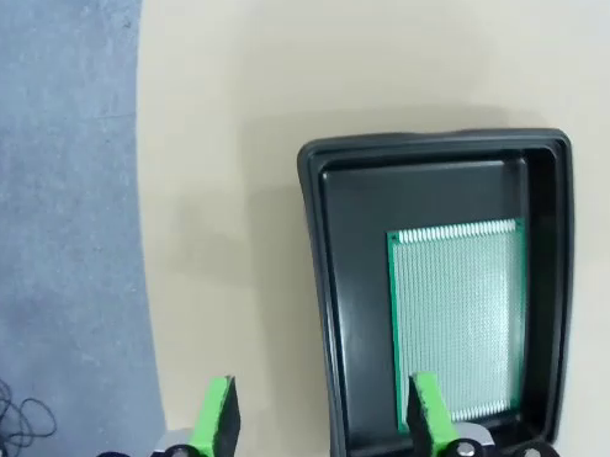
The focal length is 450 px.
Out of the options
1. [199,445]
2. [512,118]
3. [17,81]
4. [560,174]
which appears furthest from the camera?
[17,81]

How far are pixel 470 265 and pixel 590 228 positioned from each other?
8.9cm

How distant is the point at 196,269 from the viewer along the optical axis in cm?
22.0

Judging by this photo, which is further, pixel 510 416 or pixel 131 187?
pixel 131 187

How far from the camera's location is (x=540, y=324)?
221mm

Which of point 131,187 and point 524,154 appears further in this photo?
point 131,187

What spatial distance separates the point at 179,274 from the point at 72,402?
1.197m

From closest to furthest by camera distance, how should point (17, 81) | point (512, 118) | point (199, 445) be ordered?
point (199, 445) < point (512, 118) < point (17, 81)

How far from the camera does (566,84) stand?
0.726 feet

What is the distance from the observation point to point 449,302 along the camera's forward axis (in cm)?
23.0

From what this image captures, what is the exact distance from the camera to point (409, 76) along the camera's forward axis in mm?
215

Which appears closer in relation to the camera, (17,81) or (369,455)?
(369,455)

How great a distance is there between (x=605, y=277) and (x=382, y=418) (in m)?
0.169

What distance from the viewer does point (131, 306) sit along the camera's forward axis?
109.3 cm

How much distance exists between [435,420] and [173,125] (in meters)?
0.175

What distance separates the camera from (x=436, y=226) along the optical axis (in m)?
0.223

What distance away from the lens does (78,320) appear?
1.089 m

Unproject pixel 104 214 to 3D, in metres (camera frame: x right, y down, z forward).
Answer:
(-0.511, -0.040, 1.056)

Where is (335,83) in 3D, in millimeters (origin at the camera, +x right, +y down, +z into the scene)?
(15, -72, 212)

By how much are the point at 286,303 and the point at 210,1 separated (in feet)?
0.524

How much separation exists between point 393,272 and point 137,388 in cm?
111.9

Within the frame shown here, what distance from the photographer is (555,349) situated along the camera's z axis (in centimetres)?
21.1

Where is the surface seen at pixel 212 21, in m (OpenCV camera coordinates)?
(-0.047, -0.104, 0.203)
